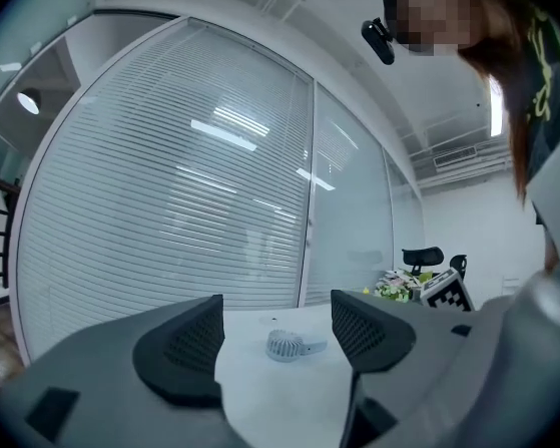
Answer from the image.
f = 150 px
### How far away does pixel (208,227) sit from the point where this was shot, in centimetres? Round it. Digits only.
46

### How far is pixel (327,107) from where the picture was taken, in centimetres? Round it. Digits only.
93

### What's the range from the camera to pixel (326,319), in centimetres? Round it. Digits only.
47

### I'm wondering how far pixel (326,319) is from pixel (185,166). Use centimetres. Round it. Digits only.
70

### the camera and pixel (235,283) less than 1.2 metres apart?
yep

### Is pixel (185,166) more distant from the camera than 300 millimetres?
yep

